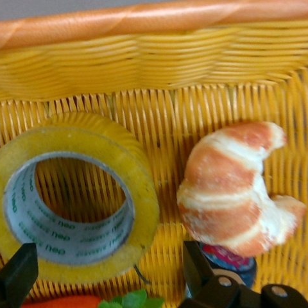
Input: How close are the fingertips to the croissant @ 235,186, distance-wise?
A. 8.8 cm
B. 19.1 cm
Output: A. 8.8 cm
